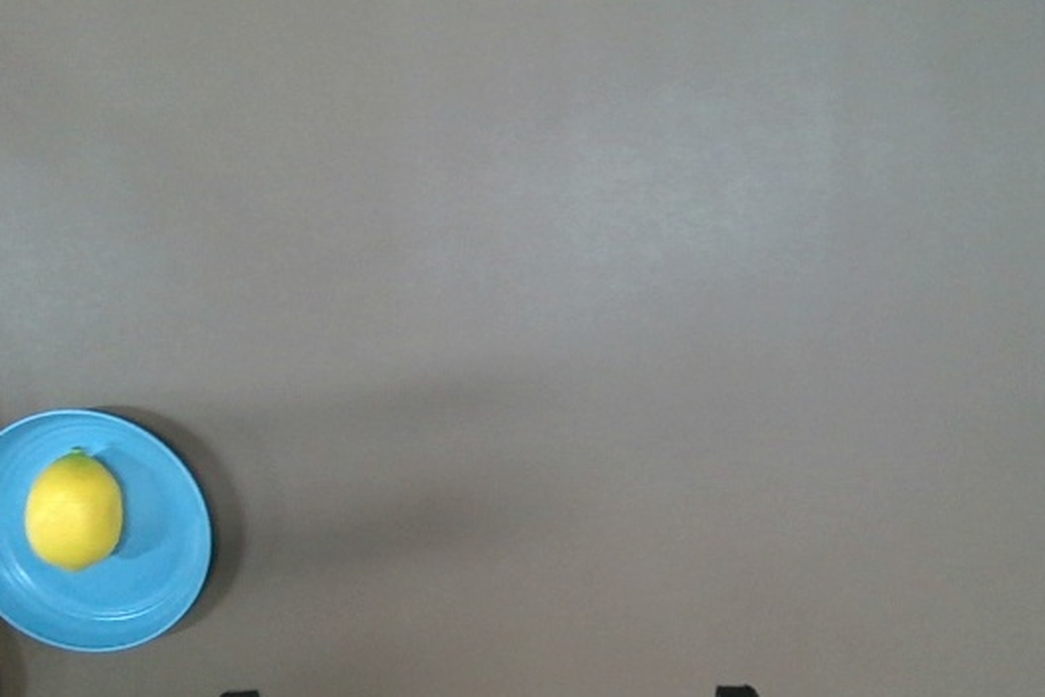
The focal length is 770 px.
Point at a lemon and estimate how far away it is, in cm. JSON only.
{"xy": [72, 513], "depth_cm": 55.0}
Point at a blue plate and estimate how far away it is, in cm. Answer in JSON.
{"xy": [153, 585], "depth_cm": 61.1}
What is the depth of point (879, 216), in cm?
58.0
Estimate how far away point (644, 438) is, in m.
0.607
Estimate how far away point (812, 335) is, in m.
0.594
